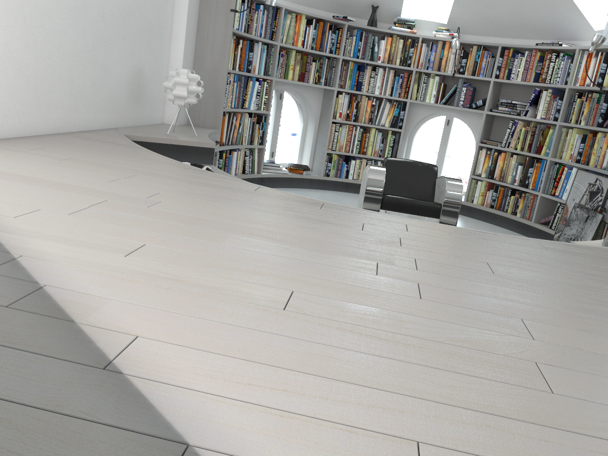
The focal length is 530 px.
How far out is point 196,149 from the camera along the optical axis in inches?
160

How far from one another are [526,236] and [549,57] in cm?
195

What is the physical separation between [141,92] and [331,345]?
12.5 feet

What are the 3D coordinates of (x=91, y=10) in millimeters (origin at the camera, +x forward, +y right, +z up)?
(3506, -1414, 1344)

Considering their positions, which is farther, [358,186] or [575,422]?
[358,186]

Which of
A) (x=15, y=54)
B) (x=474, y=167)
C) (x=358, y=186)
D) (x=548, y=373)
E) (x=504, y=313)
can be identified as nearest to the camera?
(x=548, y=373)

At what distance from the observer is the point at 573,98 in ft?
18.0

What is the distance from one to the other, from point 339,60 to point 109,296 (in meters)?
5.64

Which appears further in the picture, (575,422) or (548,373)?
(548,373)

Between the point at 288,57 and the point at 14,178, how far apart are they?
4417 mm

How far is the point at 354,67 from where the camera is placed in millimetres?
6512

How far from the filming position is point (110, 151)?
3.04 metres

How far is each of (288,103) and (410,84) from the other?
2024 cm

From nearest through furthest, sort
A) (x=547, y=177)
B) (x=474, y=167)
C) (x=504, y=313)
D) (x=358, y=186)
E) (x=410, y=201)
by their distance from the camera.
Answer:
(x=504, y=313) < (x=410, y=201) < (x=547, y=177) < (x=474, y=167) < (x=358, y=186)

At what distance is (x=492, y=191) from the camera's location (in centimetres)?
627

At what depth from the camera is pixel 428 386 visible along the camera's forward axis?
1.01m

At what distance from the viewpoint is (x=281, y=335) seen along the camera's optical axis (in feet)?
3.68

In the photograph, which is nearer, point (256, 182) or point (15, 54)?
point (15, 54)

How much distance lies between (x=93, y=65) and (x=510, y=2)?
4521 mm

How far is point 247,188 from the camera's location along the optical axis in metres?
2.59

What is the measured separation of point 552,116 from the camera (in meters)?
5.68

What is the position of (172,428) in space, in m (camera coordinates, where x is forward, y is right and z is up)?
(0.78, -0.20, -0.32)

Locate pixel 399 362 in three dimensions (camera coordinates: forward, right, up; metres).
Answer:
(1.09, 0.20, -0.31)
